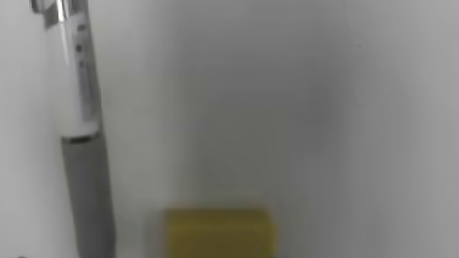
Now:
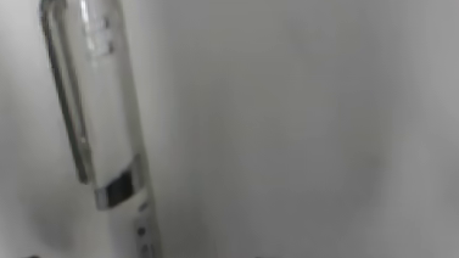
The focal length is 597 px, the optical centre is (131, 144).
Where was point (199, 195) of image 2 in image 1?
[127, 27]
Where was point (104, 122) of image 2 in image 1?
out of view
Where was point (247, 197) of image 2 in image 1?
[165, 30]
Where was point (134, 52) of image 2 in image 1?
out of view
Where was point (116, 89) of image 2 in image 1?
out of view
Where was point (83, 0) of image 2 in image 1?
out of view
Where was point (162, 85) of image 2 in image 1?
out of view
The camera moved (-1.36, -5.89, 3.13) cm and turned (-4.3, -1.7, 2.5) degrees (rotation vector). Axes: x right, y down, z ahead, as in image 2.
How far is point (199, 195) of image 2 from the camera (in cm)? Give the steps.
Match in image 1: (127, 27)
Lens distortion: small
Without the rotation = (127, 27) rotated by (4.3, 1.7, -2.5) degrees = (139, -20)
Shift in y = -20 - 195 = -215 px
Pixels from centre = -20 - 144 = -164 px
Depth = (focal length * move down - pixels from centre * move ahead) / shift = (597 * (-5.89) - (-164) * 3.13) / (-215) = (-3516.33 - (-513.32)) / (-215) = -3003.01 / (-215) = 14.0 cm
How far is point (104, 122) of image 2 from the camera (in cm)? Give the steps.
Match in image 1: out of view, so can't triangulate
Depth: about 12.5 cm
